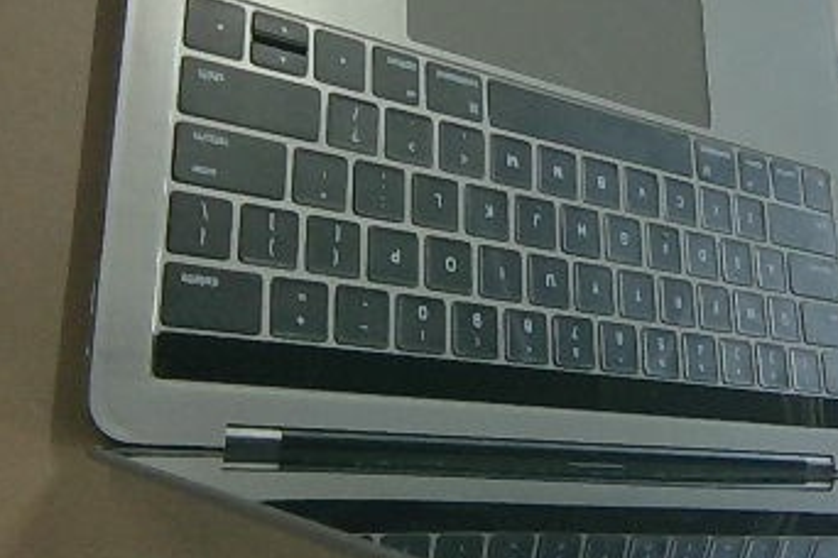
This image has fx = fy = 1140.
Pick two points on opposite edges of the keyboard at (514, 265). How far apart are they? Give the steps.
Actual size ≈ 10.5 cm
Endpoints: (504, 401), (528, 86)
Apparent size = sqrt((528 - 504)^2 + (401 - 86)^2) = 316 px
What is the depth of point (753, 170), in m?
0.447
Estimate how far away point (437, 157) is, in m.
0.348
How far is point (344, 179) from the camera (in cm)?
32.4
